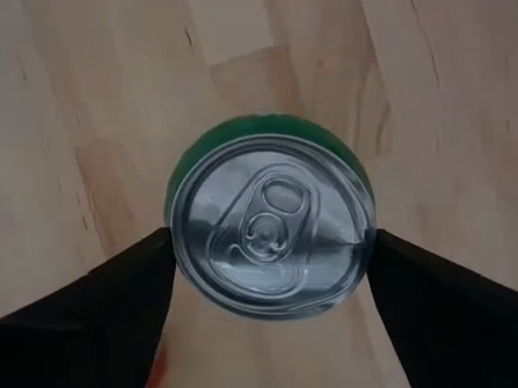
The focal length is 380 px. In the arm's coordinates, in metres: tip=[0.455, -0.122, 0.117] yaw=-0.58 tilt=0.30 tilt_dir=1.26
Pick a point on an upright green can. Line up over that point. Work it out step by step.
Upright green can: at (269, 228)
Where the gripper would land: (273, 248)
Offset right in the picture ≈ -0.002 m
Offset up in the picture ≈ 0.008 m
Picture right, in the arm's axes = (cos(yaw), sin(yaw)) = (cos(-0.58), sin(-0.58)) = (0.836, -0.548)
Picture up, in the arm's axes = (-sin(yaw), cos(yaw)) = (0.548, 0.836)
Move = offset right × picture right + offset up × picture up = -0.002 × (0.836, -0.548) + 0.008 × (0.548, 0.836) = (0.003, 0.008) m
Target = tip + move = (0.455, -0.122) + (0.003, 0.008) = (0.458, -0.114) m
Length of the move = √(0.003² + 0.008²) = 0.009 m
Lined up before moving (within 0.02 m)? 0.009 < 0.02, so yes
